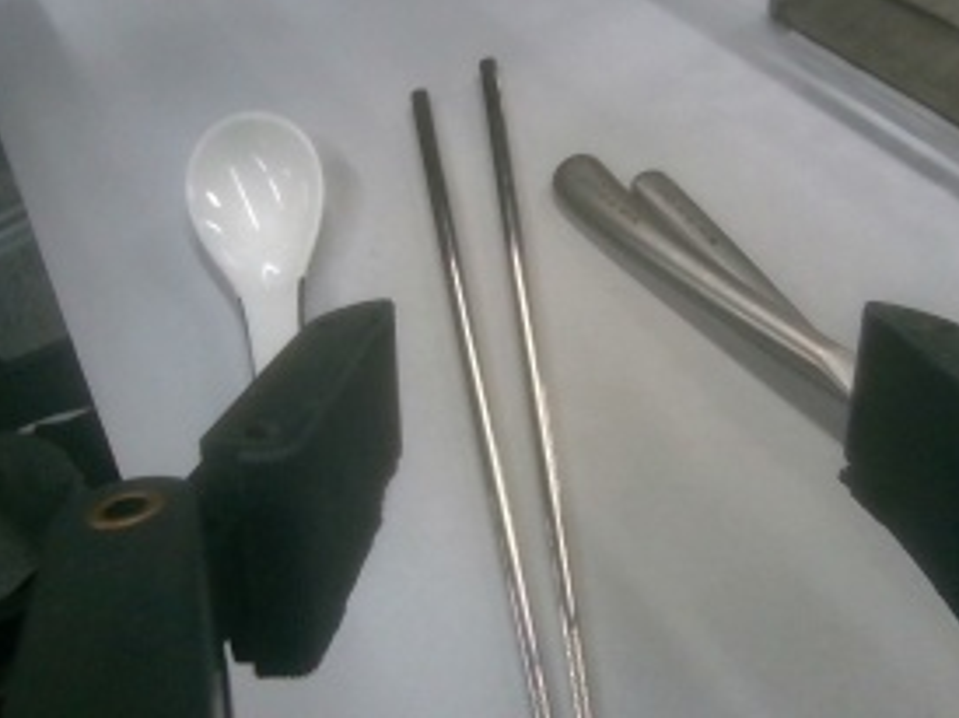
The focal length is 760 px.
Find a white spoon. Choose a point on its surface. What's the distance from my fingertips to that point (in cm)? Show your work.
Where the fingertips would meet: at (615, 342), depth ≈ 11.2 cm
White spoon: at (253, 180), depth ≈ 23.6 cm
Ahead = object depth - fingertip depth = 23.6 - 11.2 = 12.4 cm
Right of the fingertips ≈ -10.3 cm
Down from the fingertips ≈ -4.3 cm
Total distance = sqrt(ahead^2 + right^2 + down^2) = sqrt(12.4^2 + (-10.3)^2 + (-4.3)^2) = 16.7 cm
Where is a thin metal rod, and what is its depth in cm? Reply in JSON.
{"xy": [488, 64], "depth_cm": 28.1}
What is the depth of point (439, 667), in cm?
16.3
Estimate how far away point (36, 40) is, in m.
0.324
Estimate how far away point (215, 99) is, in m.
0.288
